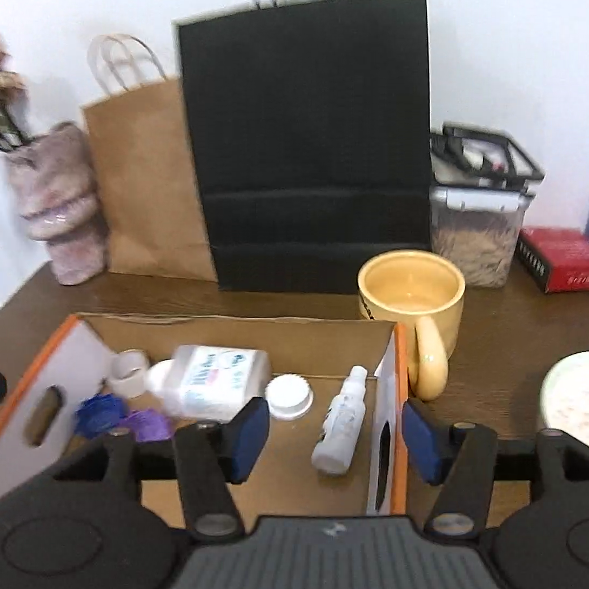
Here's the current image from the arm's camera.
If someone looked at this image through the back of the sheet, on which side of the yellow mug would they see the white flat bottle near (211, 381), left or right?
right

If this photo were cropped to just its left half, would most of the yellow mug survive the crop?
no

